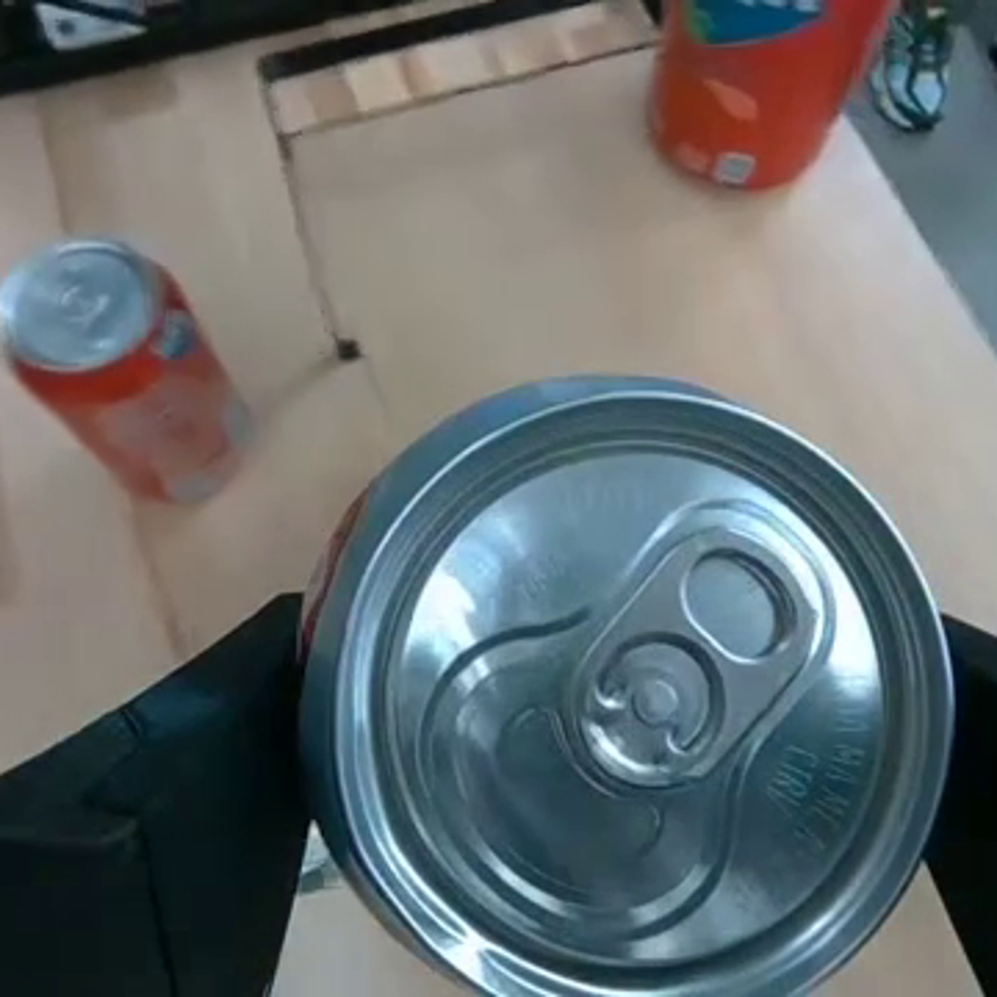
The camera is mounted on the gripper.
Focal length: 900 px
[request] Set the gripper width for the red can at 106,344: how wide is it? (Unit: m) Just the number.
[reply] 0.060
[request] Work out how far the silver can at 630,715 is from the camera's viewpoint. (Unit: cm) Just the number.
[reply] 7.6
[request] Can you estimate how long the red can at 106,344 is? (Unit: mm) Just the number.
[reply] 119
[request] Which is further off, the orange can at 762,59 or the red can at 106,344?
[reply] red can
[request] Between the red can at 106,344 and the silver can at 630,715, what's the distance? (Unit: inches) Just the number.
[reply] 11.3
